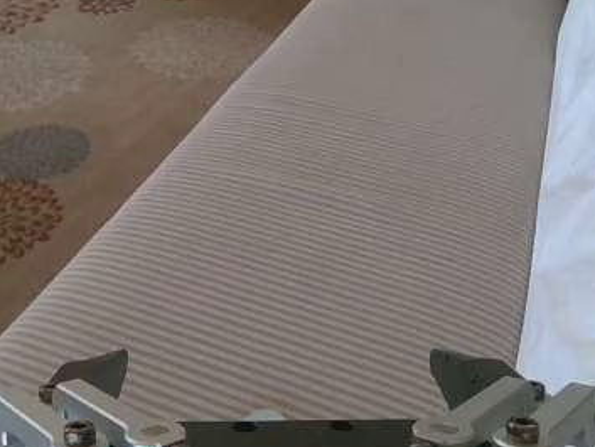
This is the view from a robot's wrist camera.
Input: The spot at 208,59: how much farther than the spot at 525,46 in centimeters? Answer in JSON.
Output: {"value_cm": 89.9}
Input: Depth of the spot at 528,282 from the viewer in centimeters? Answer in JSON.
Output: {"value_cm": 70.1}
Input: Checking: how far is the spot at 369,373 from my camera right now in centimeters? Answer in JSON.
Output: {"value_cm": 59.0}
Input: How far is the spot at 543,333 from me, looking through this camera in centimeters? Answer in JSON.
Output: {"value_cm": 54.9}
Input: How far is the spot at 528,282 located from the spot at 140,110 in centimeters? Answer in JSON.
Output: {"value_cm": 131.6}
Input: At what distance from the camera does the spot at 140,110 appear in centimeters? Answer in JSON.
Output: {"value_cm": 177.7}
Input: Find the real distance, not the image one, between the spot at 525,46 and the spot at 543,333. I need it in centimeters. Answer in JSON.
Output: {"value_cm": 71.3}
Input: Measure the straight-line distance from the spot at 208,59 to the spot at 32,4. I need it in centimeters. Answer in JSON.
Output: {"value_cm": 77.3}
